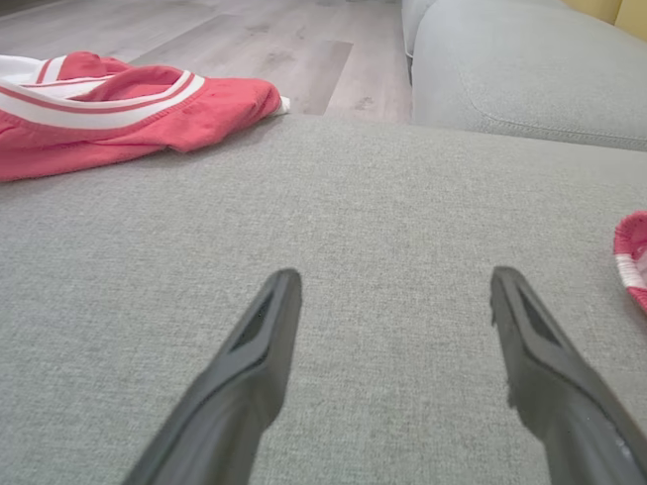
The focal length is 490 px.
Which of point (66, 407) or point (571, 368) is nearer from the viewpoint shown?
point (571, 368)

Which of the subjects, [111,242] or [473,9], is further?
[473,9]

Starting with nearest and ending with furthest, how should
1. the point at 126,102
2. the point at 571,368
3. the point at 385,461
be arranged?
the point at 571,368 < the point at 385,461 < the point at 126,102

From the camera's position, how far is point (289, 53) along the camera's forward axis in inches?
80.75

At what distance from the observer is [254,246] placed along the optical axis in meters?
0.265

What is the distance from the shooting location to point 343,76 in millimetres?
1823

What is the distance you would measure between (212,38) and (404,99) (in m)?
0.981

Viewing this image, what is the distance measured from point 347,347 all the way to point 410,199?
130 millimetres

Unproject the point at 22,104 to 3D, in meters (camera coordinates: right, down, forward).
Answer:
(-0.176, -0.082, 0.310)

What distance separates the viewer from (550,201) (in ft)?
1.023

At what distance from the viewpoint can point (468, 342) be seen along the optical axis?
0.693 feet

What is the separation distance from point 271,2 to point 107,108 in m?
3.044

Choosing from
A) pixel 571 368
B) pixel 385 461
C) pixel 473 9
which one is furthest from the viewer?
pixel 473 9

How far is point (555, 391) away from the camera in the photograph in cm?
7.1

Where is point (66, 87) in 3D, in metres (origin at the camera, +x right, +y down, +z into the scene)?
(-0.166, -0.101, 0.340)

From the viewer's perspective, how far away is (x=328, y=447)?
6.95 inches

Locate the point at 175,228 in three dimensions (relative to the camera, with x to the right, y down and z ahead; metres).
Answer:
(-0.079, -0.008, 0.280)

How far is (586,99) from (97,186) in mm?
610

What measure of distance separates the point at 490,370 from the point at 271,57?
77.30 inches

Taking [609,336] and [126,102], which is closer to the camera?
[609,336]

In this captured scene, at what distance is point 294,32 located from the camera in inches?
94.59

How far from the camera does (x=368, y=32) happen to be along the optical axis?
2504 mm
